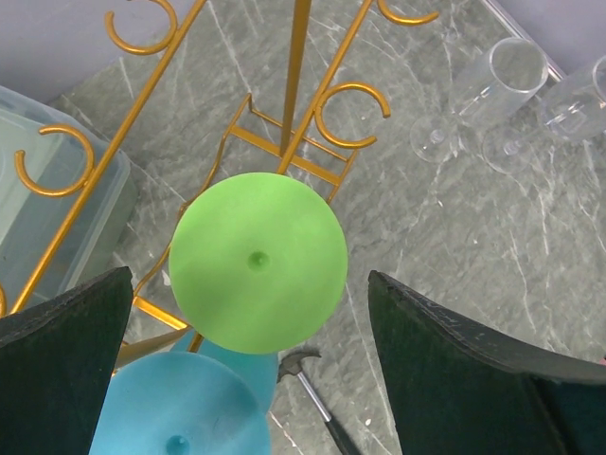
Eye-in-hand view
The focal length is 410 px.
Q1. Is the blue bowl @ (181, 409) or the gold rack @ (83, 190) located farther from the gripper's fingertips?
A1. the gold rack

Q2. Answer farther or closer: relative to the camera, which way must the hammer @ (292, 360) move to reach the gold rack @ (83, 190)?
A2. closer

Q3. Is the hammer @ (292, 360) sitting left or right of the blue bowl @ (181, 409) in the photo?
A3. right

Q4. Judging by the image, which way, down or up, should the gold rack @ (83, 190) go to reach the hammer @ (292, 360)?
A4. down

